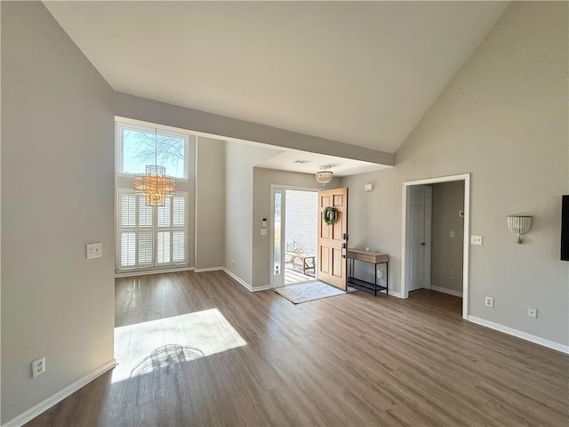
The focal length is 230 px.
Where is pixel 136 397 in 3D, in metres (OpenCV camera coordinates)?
(-1.26, 1.56, 1.99)

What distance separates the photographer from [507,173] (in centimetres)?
317

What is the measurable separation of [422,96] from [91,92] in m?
4.35

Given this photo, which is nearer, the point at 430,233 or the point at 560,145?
the point at 560,145

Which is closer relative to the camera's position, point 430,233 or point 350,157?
point 350,157

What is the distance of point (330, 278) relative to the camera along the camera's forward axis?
5.36 metres

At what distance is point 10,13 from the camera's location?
1577mm

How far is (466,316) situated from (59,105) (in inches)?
216

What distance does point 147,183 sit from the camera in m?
4.80

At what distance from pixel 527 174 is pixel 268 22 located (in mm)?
3593

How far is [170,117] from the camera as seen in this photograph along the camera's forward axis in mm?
2646

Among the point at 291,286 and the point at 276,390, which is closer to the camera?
the point at 276,390

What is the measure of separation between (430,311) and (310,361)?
256cm

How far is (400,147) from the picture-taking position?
4508mm

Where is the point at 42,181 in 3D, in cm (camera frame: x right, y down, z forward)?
(-184, -25, 178)

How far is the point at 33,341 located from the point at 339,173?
5.29m

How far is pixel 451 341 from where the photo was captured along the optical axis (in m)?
2.95

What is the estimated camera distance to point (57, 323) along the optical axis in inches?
74.4

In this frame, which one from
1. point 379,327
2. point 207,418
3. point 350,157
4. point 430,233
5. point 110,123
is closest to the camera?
point 207,418

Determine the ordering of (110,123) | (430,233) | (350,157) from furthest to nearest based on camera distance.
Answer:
(430,233)
(350,157)
(110,123)

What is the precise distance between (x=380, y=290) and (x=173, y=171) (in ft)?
19.8

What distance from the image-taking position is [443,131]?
3.85 m

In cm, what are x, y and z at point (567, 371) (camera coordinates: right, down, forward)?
(286, 159, 237)
